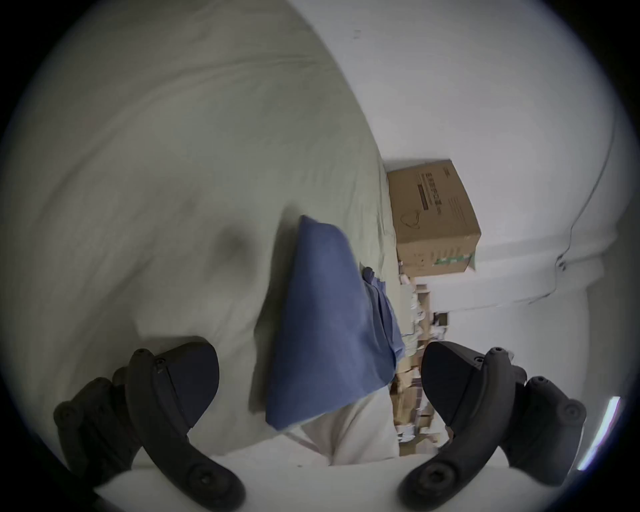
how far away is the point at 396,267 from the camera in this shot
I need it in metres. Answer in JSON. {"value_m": 0.821}
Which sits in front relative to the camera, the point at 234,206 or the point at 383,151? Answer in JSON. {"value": "point at 234,206"}
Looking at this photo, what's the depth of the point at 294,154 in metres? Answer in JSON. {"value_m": 0.171}
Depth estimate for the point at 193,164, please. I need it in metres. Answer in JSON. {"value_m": 0.079}
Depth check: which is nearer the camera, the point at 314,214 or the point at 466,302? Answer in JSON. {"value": "point at 314,214"}
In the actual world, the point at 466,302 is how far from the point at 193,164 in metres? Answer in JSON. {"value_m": 3.759}
